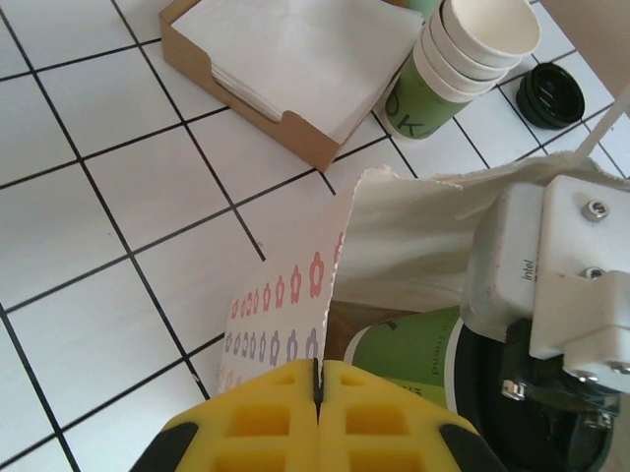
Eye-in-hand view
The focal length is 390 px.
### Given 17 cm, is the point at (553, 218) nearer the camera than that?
Yes

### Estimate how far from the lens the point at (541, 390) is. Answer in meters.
0.089 m

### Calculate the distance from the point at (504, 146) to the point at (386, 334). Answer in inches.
14.8 in

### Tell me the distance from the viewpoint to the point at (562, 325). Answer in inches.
3.2 in

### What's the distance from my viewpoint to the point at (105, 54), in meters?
0.384 m

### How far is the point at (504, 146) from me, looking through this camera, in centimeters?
49.1 cm

